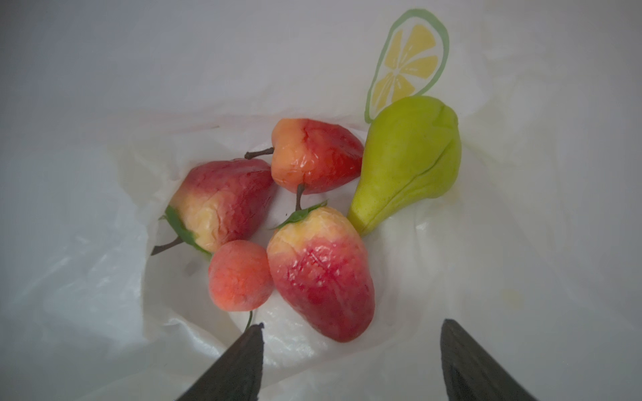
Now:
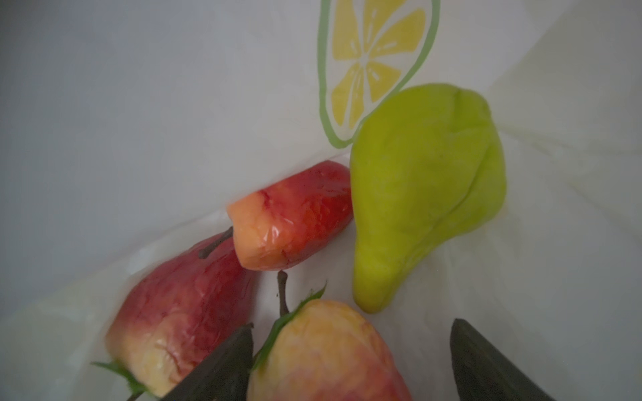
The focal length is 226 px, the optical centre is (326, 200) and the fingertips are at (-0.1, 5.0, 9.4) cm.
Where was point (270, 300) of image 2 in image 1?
[279, 216]
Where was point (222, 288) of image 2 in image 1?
[256, 190]
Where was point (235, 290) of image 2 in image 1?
[262, 197]
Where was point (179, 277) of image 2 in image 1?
[228, 172]
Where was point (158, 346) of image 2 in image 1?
[212, 207]
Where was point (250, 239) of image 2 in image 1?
[287, 156]
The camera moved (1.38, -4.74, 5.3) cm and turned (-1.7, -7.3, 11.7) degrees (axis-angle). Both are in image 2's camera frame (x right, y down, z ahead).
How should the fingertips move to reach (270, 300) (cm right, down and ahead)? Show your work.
Same point in image 1: (279, 216)
Lens distortion: small
Corrected for the turn = (279, 216) rotated by (1.7, 7.3, -11.7) degrees = (312, 215)
Disparity in y = 215 - 300 = -85 px
Pixels from centre = 215 - 200 = 15 px
Depth = (focal length * move down - pixels from centre * move ahead) / disparity = (226 * (-4.74) - 15 * 5.3) / (-85) = (-1071.24 - 79.5) / (-85) = -1150.74 / (-85) = 13.5 cm
Right of the camera ~ -3.4 cm
Down from the camera ~ 5.7 cm
Offset = (right, down, depth) - fingertips = (-3.4, 5.7, 13.5) - (-0.1, 5.0, 9.4) = (-3.3, 0.7, 4.1) cm
Would closing now pinch that exact spot? no
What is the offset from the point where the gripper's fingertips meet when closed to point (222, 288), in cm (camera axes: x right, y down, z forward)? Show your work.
Same point in image 1: (256, 190)
Lens distortion: small
Corrected for the turn = (256, 190) rotated by (1.7, 7.3, -11.7) degrees = (285, 195)
Disparity in y = 195 - 288 = -93 px
Pixels from centre = 195 - 200 = -5 px
Depth = (focal length * move down - pixels from centre * move ahead) / disparity = (226 * (-4.74) - (-5) * 5.3) / (-93) = (-1071.24 - (-26.5)) / (-93) = -1044.74 / (-93) = 11.2 cm
Right of the camera ~ -5.2 cm
Down from the camera ~ 4.1 cm
Offset = (right, down, depth) - fingertips = (-5.2, 4.1, 11.2) - (-0.1, 5.0, 9.4) = (-5.1, -0.9, 1.8) cm
Would closing now pinch that exact spot? no
